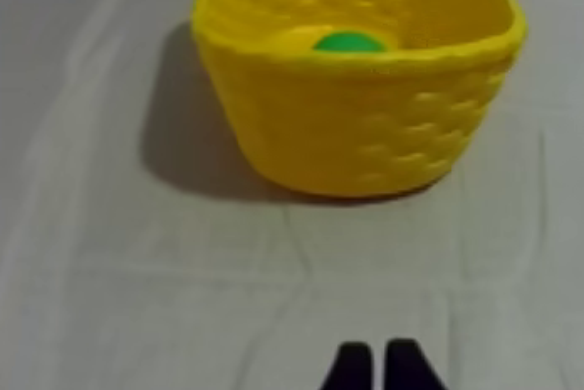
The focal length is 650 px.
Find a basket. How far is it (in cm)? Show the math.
Location: (353, 123)
Endpoints: (194, 33), (508, 68)
Size in pixels = sqrt((508 - 194)^2 + (68 - 33)^2) = 316 px
Real size: about 17.2 cm
Distance = focal length * real size / size in pixels = 650 * 17.2 / 316 = 35.4 cm
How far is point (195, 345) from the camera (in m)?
0.324
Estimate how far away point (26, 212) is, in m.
0.379
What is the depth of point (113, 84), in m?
0.479
